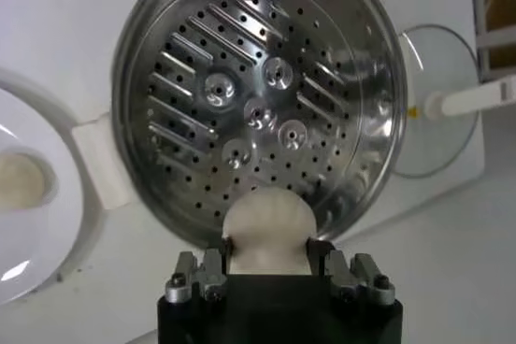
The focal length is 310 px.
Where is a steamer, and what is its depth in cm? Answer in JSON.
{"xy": [256, 103], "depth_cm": 35.7}
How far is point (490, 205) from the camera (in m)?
0.60
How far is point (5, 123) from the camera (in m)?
0.40
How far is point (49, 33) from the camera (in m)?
0.41
